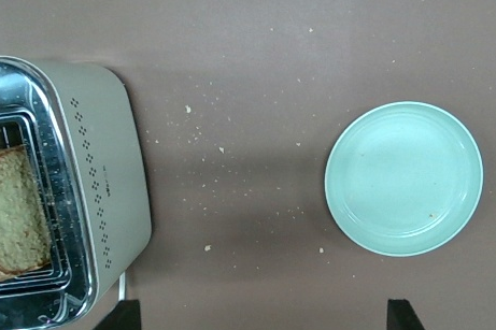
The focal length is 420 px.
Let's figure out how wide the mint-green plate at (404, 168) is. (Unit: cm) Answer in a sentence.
Edge to edge, the mint-green plate at (404, 168) spans 19.7 cm.
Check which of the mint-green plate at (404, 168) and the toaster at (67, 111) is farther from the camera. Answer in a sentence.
Out of the mint-green plate at (404, 168) and the toaster at (67, 111), the one further from the camera is the mint-green plate.
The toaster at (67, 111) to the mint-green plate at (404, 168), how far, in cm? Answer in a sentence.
The 3D distance between the toaster at (67, 111) and the mint-green plate at (404, 168) comes to 38.5 cm.
